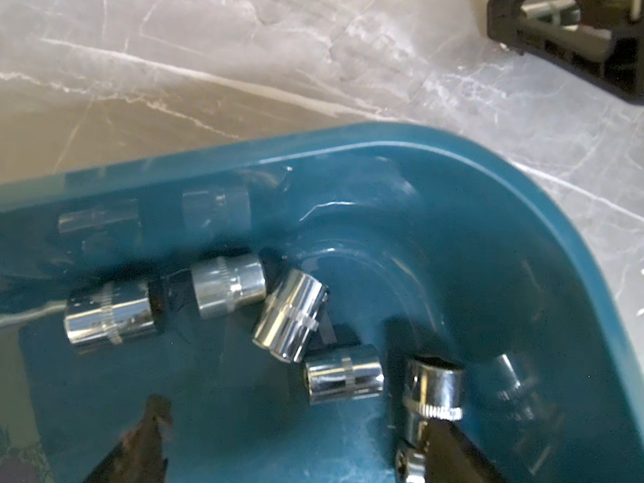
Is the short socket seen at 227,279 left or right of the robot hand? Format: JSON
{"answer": "left"}

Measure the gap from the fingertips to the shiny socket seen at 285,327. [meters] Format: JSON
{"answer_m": 0.031}

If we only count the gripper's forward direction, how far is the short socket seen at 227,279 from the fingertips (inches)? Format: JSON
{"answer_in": 1.4}

